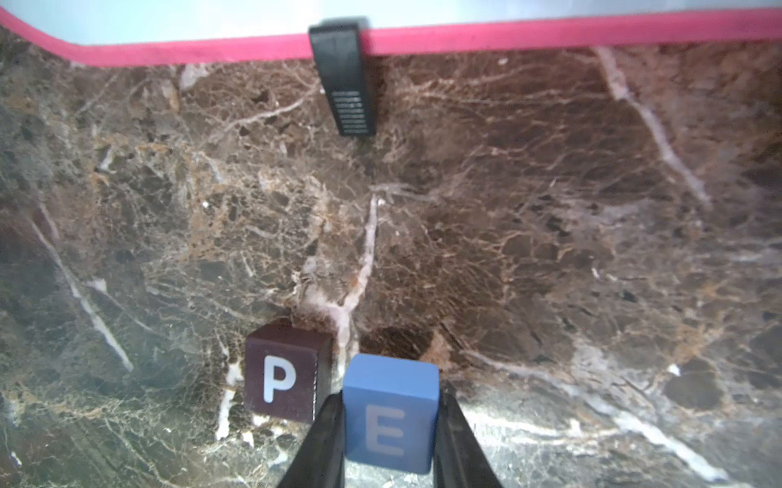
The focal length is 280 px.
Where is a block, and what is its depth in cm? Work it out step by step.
Pixel: (389, 388)
Edges: (344, 407), (436, 419)
Span in the image = √((436 − 344)² + (419 − 407)²) = 93 px
Real span ≈ 2.8 cm
Depth = focal length × real span ÷ span in the image = 280 × 2.8 ÷ 93 = 8.4 cm
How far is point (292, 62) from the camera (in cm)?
10.5
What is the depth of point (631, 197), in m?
0.09
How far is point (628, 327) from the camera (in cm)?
9.4
